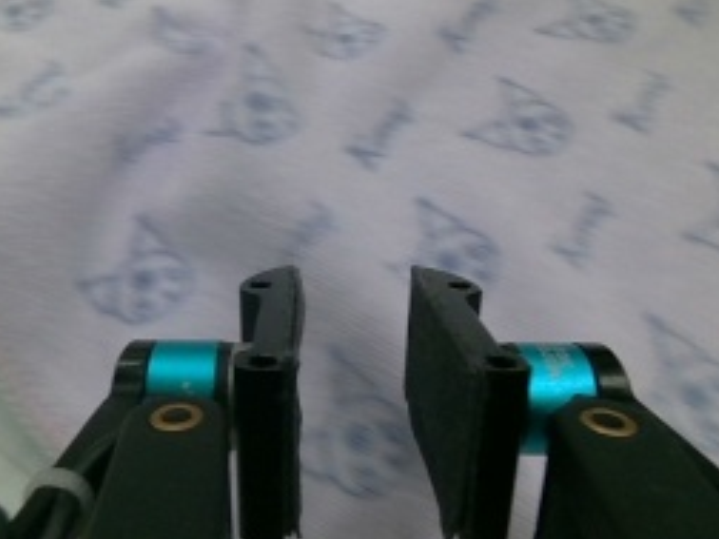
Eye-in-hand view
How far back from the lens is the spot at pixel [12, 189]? 13.4 centimeters.
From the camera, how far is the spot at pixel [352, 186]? 16.4 centimeters.
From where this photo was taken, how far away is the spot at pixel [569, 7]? 21.1 centimeters.
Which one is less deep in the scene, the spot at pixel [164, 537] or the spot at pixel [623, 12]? The spot at pixel [164, 537].
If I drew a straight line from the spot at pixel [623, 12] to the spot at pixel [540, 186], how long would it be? 8.3 centimeters.
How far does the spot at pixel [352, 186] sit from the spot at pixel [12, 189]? 8.2 centimeters.
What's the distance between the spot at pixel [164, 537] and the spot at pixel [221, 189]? 11.2 centimeters.
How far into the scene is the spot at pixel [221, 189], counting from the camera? 15.3 centimeters.
